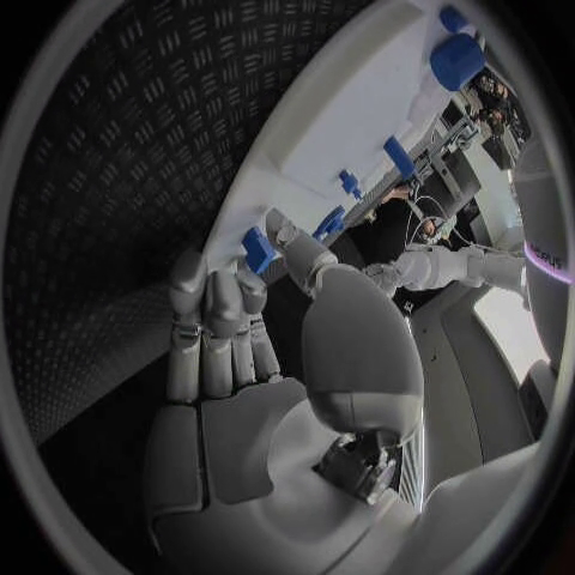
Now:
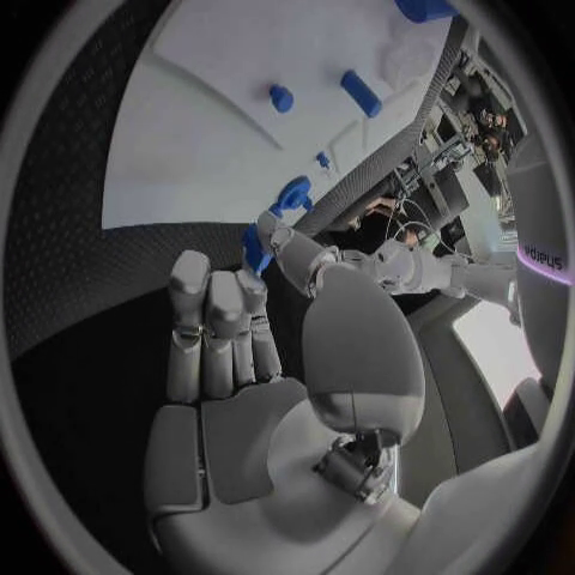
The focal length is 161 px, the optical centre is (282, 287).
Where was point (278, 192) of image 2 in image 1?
[319, 221]
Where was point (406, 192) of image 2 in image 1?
[419, 181]
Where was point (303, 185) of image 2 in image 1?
[340, 213]
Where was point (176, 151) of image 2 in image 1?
[261, 224]
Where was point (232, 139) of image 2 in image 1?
[300, 204]
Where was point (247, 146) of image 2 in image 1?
[307, 205]
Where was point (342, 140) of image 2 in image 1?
[372, 174]
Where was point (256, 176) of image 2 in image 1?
[308, 220]
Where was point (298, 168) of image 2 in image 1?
[337, 203]
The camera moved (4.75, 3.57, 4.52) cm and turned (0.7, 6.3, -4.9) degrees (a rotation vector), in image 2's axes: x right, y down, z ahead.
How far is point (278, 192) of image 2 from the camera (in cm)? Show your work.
In image 1: (319, 221)
Lens distortion: too large to triangulate
Depth ≈ 23.3 cm
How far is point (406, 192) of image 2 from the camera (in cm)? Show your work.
In image 1: (419, 181)
Lens distortion: too large to triangulate
Depth ≈ 90.5 cm
